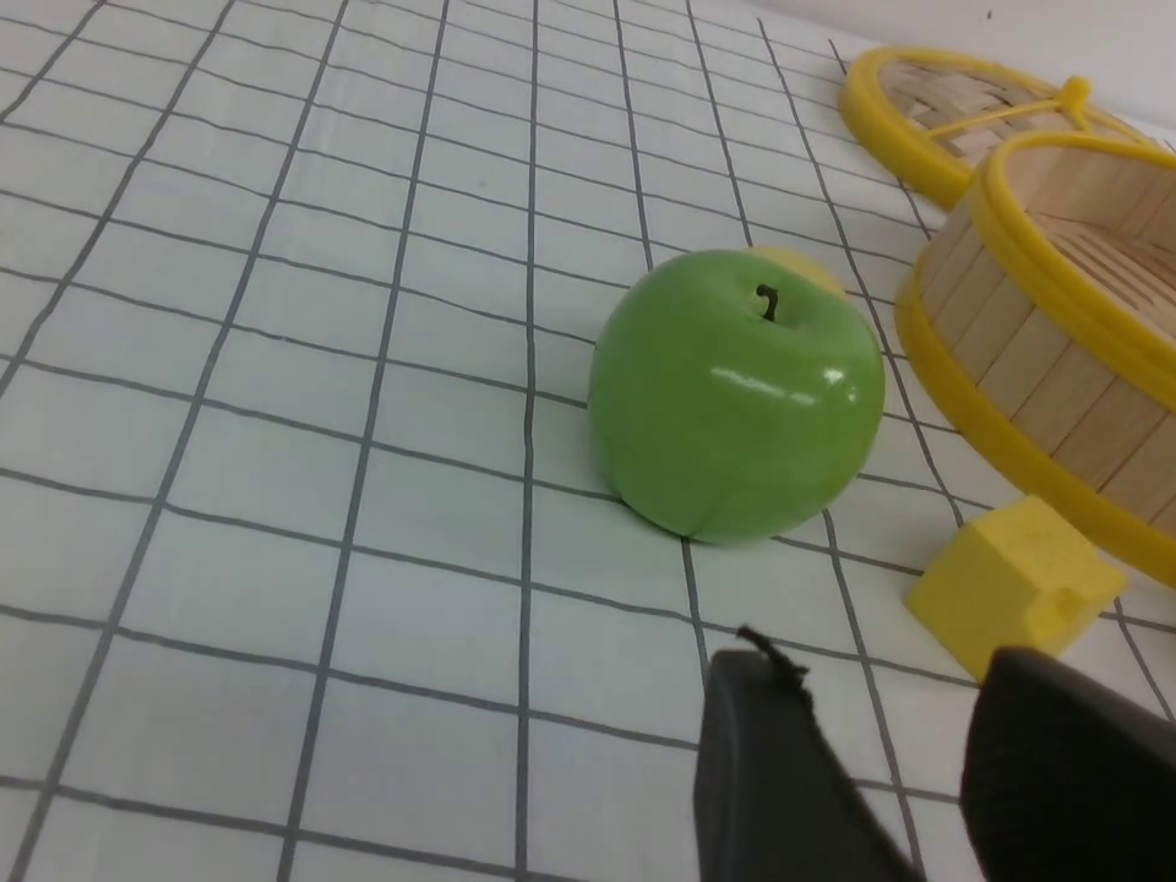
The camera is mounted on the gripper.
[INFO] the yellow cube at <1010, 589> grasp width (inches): 2.0
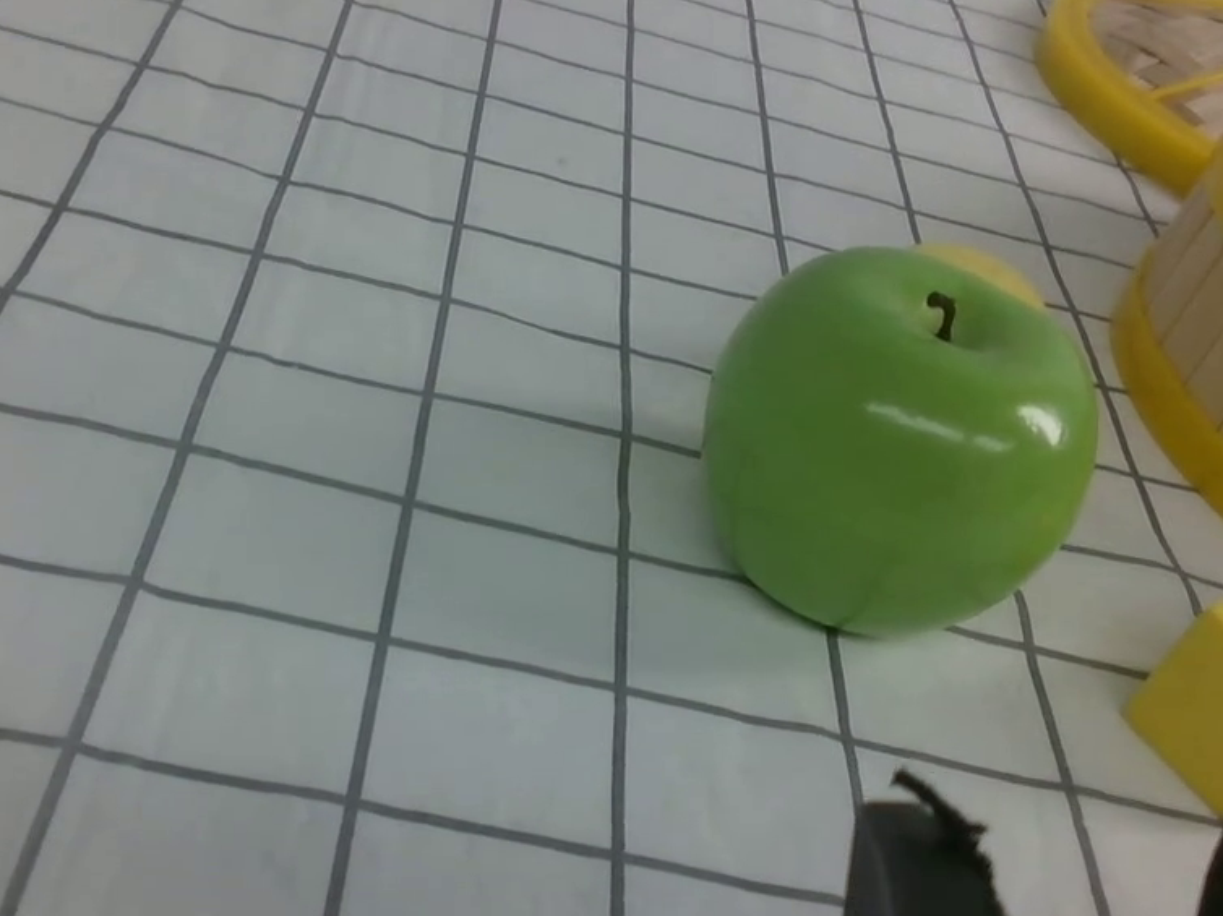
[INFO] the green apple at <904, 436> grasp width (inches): 3.1
